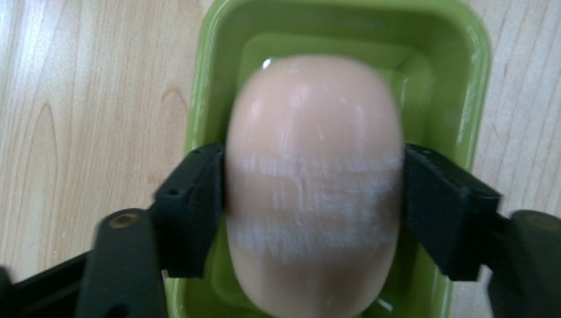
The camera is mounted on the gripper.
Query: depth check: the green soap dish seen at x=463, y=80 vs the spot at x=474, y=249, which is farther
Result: The green soap dish seen at x=463, y=80.
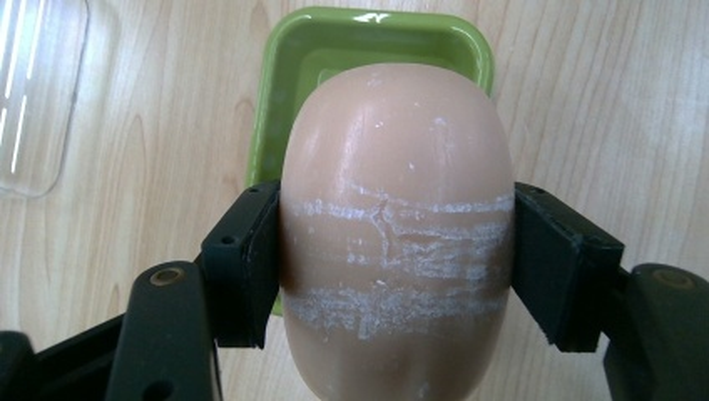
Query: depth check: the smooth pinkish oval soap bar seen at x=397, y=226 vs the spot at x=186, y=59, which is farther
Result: The spot at x=186, y=59.
